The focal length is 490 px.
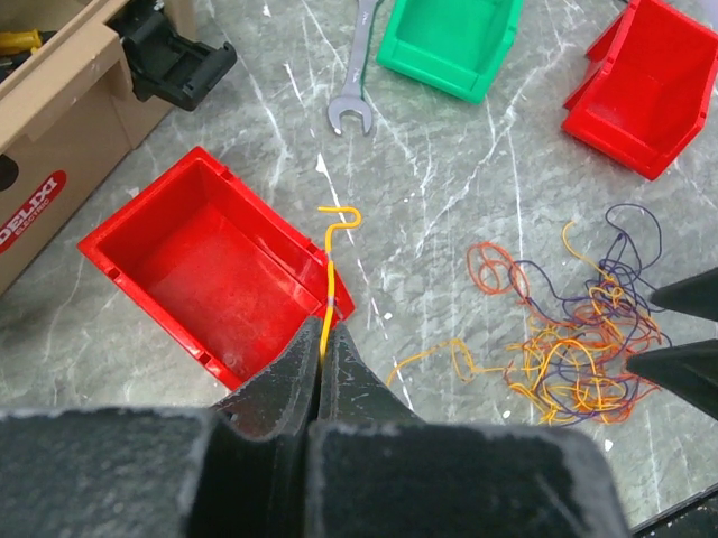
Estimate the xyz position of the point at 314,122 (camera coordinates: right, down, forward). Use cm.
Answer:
(-4.6, -15.0, 49.8)

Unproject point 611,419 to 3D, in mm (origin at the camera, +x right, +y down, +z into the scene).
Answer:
(245, 146, 470)

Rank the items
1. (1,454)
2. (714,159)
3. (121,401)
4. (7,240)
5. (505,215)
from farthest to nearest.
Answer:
(714,159) → (505,215) → (121,401) → (7,240) → (1,454)

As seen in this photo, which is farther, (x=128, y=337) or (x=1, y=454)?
(x=128, y=337)

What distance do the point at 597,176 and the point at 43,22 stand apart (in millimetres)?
596

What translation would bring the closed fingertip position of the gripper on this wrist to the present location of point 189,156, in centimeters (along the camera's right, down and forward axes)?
(-12.3, -10.6, 22.4)

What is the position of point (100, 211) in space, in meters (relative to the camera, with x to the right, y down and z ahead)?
(-0.231, -0.051, 0.425)

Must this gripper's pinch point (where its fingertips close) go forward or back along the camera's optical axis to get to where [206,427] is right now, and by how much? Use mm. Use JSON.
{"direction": "back", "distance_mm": 114}

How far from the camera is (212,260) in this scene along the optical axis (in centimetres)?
43.0

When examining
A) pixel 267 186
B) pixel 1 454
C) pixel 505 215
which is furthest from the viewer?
pixel 505 215

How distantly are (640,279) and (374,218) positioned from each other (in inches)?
11.73

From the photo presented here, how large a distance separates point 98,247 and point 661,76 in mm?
658

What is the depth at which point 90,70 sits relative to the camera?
28.4 cm

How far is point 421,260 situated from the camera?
47.8cm

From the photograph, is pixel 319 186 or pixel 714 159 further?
pixel 714 159

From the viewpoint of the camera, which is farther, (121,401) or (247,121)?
(247,121)

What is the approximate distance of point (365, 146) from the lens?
0.50 m

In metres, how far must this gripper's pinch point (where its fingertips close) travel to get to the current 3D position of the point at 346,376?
0.05

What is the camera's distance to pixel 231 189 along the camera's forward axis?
38.2 cm

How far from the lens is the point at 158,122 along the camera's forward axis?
46.3 centimetres

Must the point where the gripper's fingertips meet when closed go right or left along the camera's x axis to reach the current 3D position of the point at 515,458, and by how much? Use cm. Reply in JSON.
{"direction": "right", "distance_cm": 2.0}

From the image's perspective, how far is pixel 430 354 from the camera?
45.2 cm

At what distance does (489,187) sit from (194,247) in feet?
1.01

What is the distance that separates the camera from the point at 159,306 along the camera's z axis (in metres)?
0.34

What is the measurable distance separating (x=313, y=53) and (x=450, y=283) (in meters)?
0.29

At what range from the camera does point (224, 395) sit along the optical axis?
404mm

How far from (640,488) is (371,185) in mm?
386
